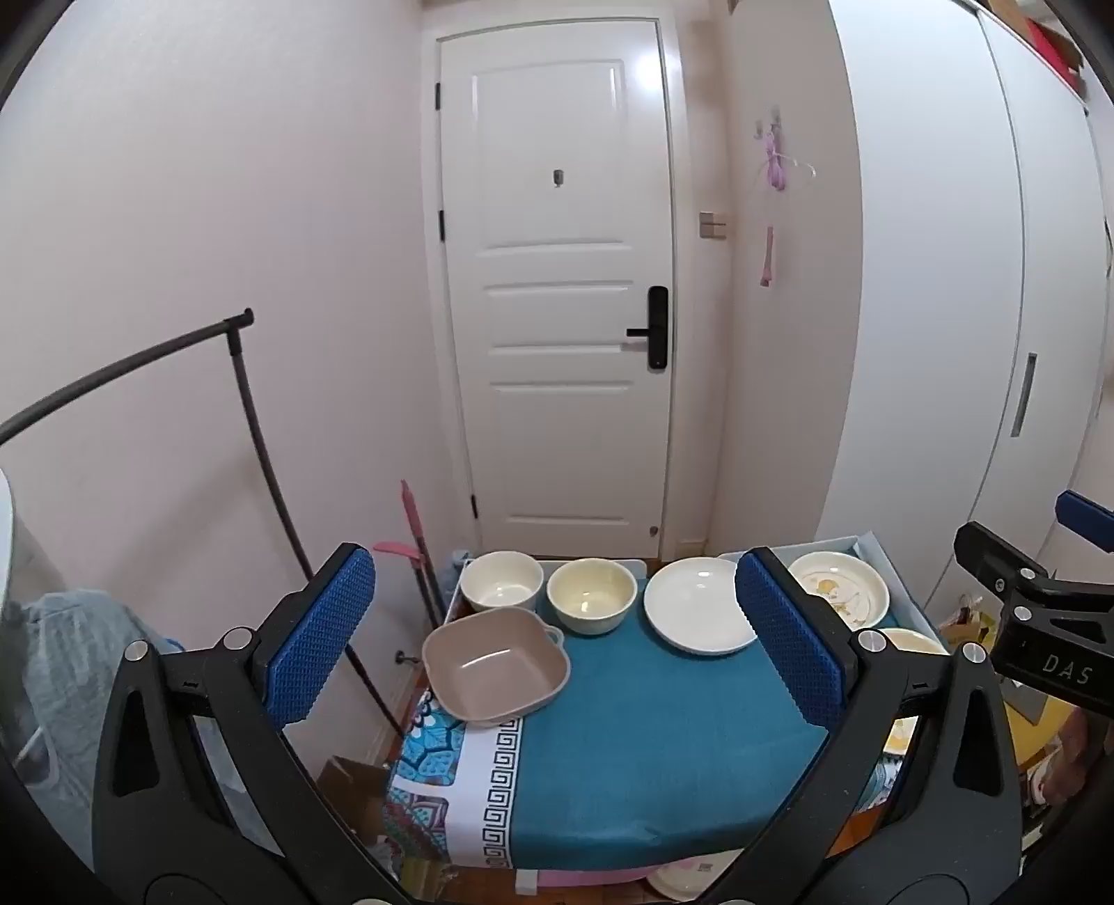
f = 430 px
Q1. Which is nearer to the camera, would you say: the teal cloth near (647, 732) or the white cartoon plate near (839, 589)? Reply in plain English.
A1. Between the teal cloth near (647, 732) and the white cartoon plate near (839, 589), the one more in the foreground is the teal cloth.

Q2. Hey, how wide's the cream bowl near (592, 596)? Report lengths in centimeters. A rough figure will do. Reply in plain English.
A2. The cream bowl near (592, 596) is approximately 11 centimeters in width.

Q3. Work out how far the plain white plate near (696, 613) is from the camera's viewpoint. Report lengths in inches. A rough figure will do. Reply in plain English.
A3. The plain white plate near (696, 613) has a depth from the camera of 19 inches.

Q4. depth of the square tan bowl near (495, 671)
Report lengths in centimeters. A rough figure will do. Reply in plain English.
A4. The distance between the lens and the square tan bowl near (495, 671) is 43 centimeters.

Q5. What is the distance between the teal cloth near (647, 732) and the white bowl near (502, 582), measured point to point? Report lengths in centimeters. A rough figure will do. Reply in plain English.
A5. The actual distance between the teal cloth near (647, 732) and the white bowl near (502, 582) is close to 28 centimeters.

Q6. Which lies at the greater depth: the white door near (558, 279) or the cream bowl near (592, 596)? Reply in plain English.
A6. When the white door near (558, 279) and the cream bowl near (592, 596) are compared by camera distance, the farther is the white door.

